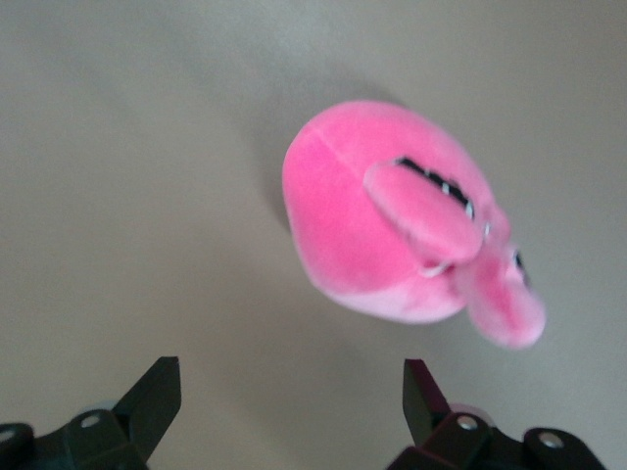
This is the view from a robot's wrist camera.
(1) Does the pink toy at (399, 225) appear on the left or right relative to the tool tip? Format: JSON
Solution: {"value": "right"}
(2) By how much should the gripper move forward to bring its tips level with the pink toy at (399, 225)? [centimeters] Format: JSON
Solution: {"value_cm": 1.0}
